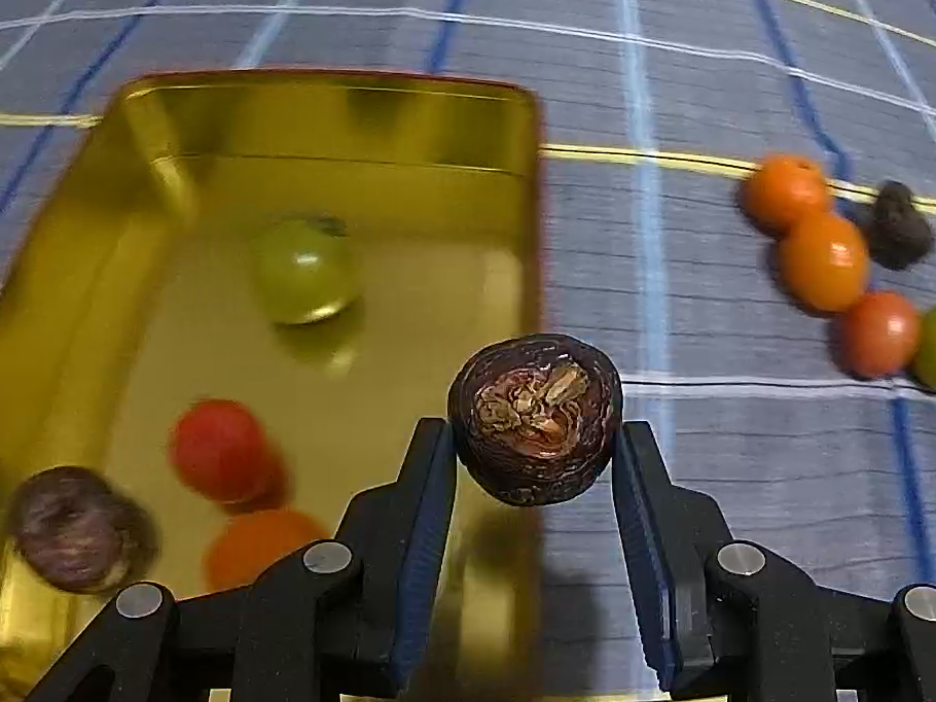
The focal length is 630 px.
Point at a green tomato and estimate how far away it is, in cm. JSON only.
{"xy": [304, 269], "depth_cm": 19.4}
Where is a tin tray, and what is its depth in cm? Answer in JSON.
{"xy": [344, 133], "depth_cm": 24.6}
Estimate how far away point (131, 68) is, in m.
0.294
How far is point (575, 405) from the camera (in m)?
0.115
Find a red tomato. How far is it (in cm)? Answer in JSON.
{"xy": [220, 447], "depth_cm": 15.8}
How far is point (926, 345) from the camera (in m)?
0.211
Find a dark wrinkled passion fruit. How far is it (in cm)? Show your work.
Pixel: (536, 416)
Edge pixels: (514, 339), (565, 501)
Apparent size = sqrt((565 - 514)**2 + (501 - 339)**2) = 170 px
Real size ~ 3.3 cm
Distance from the camera = focal length * real size / apparent size = 630 * 3.3 / 170 = 12.2 cm
